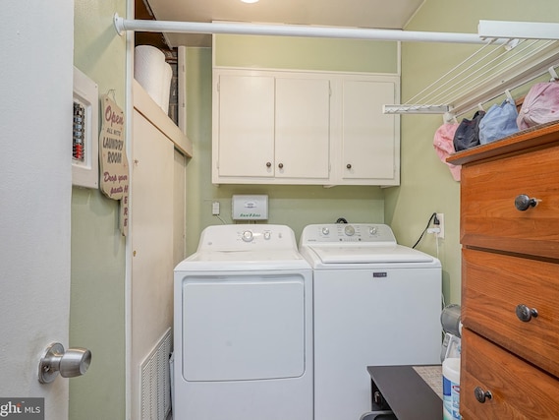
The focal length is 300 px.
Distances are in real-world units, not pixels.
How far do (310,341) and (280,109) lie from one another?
155cm

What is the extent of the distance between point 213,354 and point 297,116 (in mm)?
1621

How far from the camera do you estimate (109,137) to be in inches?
41.8

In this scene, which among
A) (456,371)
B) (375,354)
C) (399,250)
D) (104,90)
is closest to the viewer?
(456,371)

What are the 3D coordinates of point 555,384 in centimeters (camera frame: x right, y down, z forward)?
(49, 31, 51)

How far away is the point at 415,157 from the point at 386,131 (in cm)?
32

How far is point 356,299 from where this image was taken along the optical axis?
1602 millimetres

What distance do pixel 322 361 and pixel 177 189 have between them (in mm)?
1518

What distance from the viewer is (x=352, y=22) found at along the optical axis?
217 centimetres

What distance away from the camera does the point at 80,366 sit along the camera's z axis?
59 cm

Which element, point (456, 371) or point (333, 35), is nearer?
point (456, 371)

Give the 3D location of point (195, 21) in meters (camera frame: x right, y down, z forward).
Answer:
(-0.61, -1.37, 2.19)

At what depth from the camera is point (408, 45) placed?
2103 mm

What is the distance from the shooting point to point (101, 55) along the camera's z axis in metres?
1.04

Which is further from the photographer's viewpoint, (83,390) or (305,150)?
(305,150)

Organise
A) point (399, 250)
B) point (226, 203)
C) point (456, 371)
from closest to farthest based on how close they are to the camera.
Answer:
point (456, 371)
point (399, 250)
point (226, 203)

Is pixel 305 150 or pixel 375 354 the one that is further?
pixel 305 150

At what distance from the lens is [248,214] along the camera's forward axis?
242 cm

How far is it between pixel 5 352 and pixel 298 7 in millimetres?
2277

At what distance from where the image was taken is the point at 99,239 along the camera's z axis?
1.04 metres

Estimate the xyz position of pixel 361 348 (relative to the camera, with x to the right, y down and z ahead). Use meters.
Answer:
(0.44, 0.75, 1.60)

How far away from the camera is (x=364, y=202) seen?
256cm

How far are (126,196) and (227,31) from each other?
0.74 metres
